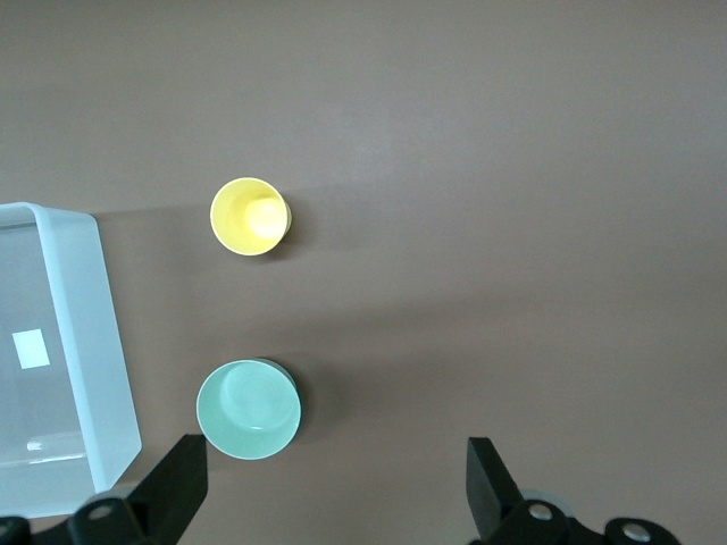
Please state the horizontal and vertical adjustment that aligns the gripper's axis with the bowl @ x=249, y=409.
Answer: Left: 136 mm / down: 134 mm.
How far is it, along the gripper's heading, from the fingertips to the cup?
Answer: About 355 mm.
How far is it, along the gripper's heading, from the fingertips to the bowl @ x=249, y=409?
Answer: About 370 mm.
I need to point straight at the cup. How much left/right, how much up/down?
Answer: Left: 124 mm / up: 101 mm.
